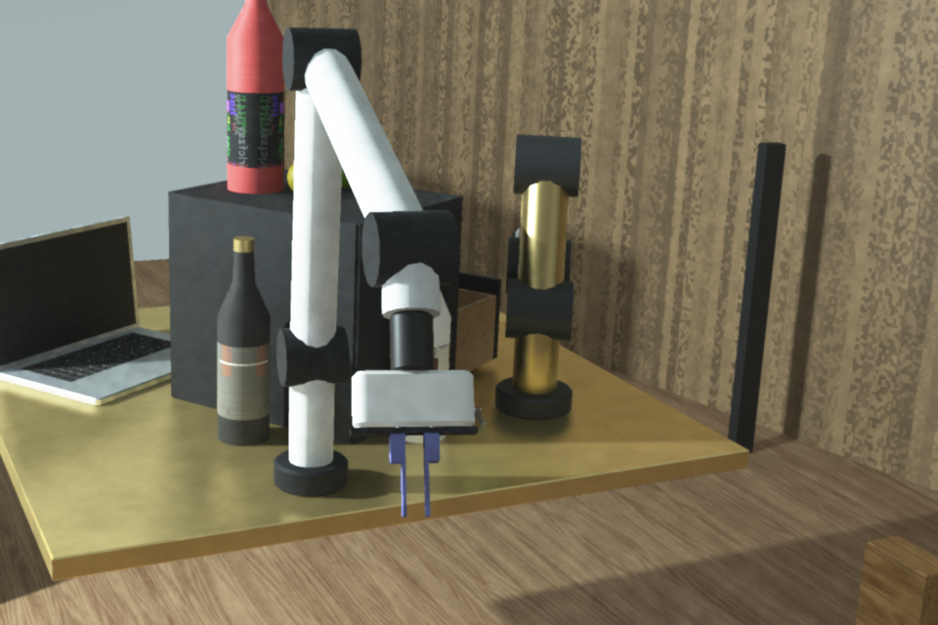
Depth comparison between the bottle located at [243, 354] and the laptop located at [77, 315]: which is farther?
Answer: I think the laptop.
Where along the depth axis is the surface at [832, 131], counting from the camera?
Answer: I'd estimate 4.29m.
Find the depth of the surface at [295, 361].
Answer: The camera is 1.73m from the surface at [295, 361].
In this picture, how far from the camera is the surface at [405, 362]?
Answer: It's 1.33m away.
